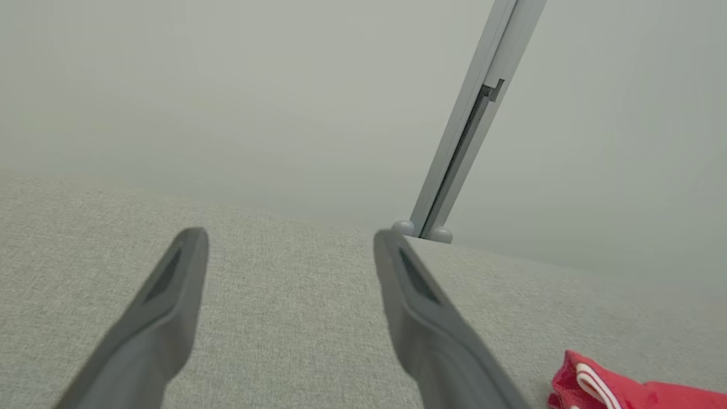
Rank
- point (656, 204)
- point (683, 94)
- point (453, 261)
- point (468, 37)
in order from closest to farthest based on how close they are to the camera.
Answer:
point (453, 261), point (468, 37), point (683, 94), point (656, 204)

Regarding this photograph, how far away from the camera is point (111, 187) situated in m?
0.403

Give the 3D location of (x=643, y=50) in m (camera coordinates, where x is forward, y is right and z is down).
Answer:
(0.692, 0.405, -0.225)

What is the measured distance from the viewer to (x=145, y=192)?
16.19 inches

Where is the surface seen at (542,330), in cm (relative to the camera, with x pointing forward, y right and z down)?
(37.4, 14.2, 10.2)

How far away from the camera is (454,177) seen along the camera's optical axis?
0.765 meters

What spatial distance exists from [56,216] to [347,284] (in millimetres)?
247

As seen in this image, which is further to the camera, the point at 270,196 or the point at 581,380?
the point at 270,196

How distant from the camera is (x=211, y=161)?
2.264 feet

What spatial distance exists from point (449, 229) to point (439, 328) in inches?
29.21

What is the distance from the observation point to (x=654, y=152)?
30.42 inches

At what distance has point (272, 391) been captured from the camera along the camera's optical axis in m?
0.244

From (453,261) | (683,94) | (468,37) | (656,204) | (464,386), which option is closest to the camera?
(464,386)

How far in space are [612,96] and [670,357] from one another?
1.496ft

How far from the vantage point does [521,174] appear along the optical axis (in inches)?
30.27

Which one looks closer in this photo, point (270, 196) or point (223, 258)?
point (223, 258)

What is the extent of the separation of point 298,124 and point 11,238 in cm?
44.6

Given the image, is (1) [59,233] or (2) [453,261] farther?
(2) [453,261]

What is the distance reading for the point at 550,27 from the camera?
0.663 m

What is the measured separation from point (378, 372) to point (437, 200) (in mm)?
532

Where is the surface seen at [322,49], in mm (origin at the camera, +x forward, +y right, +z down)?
(634, -60, -223)

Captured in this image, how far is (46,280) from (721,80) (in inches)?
35.87

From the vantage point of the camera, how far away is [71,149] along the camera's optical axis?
652 millimetres
